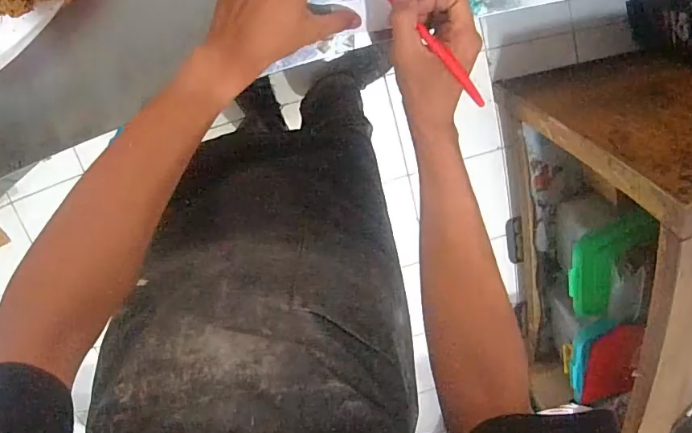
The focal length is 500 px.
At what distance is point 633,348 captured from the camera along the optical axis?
1.244 m

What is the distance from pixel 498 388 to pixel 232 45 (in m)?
0.338

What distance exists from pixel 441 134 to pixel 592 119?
727 mm

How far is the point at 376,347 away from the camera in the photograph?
1.462 feet

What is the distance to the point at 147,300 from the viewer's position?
444 mm

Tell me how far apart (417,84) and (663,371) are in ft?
2.764

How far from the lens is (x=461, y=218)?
0.401 metres

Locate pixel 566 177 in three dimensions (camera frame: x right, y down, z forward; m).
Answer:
(0.628, -0.107, 1.308)

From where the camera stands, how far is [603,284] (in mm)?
1181

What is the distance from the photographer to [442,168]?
410mm

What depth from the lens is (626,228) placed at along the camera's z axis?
1.106 metres

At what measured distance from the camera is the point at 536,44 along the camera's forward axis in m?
1.308

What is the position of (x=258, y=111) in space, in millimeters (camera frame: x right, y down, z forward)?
(-224, -272, 1247)

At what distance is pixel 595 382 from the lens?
134.2 cm

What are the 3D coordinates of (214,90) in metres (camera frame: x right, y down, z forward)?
(-0.098, -0.094, 0.352)

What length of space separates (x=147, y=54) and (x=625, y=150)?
813mm

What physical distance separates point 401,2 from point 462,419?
340 millimetres

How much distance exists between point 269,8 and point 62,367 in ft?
1.005
